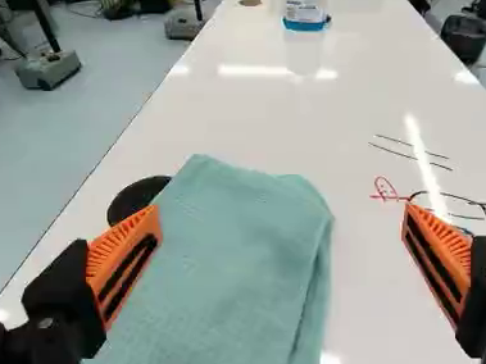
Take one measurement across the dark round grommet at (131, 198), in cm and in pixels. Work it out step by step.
Actual size: about 7.5 cm
Edge pixels: (107, 213), (170, 177)
Size in pixels = sqrt((170 - 107)^2 + (213 - 177)^2) = 73 px
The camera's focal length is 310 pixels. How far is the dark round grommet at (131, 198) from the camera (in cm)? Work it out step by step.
Depth = focal length * actual size / size in pixels = 310 * 7.5 / 73 = 31.8 cm
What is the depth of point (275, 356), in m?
0.22
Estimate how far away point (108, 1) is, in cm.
334.0
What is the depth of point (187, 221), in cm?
30.2
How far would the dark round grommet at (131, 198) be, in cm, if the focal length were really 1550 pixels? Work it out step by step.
Depth = focal length * actual size / size in pixels = 1550 * 7.5 / 73 = 159.2 cm
